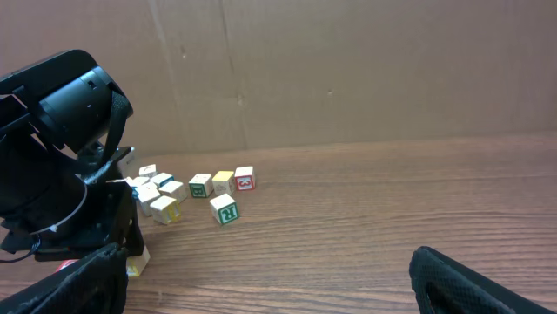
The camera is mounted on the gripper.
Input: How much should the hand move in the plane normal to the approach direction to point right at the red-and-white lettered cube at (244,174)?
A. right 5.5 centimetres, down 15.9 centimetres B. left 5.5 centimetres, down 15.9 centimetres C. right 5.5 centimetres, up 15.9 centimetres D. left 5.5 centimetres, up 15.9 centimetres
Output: B
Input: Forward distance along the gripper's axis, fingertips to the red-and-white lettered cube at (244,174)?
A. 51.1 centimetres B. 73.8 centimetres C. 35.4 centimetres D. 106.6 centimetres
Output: C
